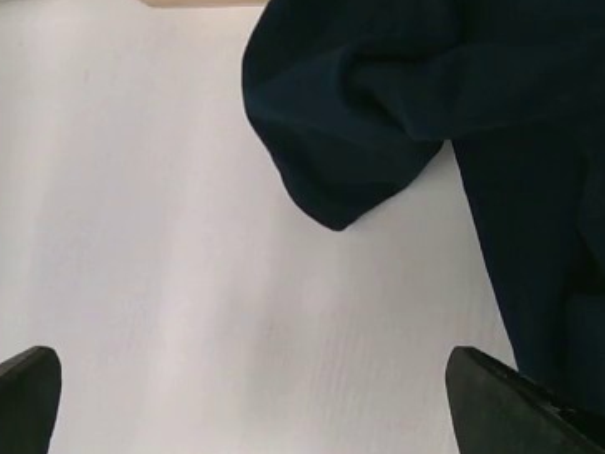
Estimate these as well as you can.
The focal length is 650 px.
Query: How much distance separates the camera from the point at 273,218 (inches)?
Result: It's 14.5 inches away.
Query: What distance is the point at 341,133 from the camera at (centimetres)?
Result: The point at 341,133 sits about 27.5 centimetres away.
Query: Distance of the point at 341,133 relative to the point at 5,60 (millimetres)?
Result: 360 millimetres
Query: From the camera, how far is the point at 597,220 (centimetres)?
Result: Approximately 24.3 centimetres.
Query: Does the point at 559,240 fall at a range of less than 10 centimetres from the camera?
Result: No.
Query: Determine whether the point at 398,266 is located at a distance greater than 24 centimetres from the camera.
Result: Yes.
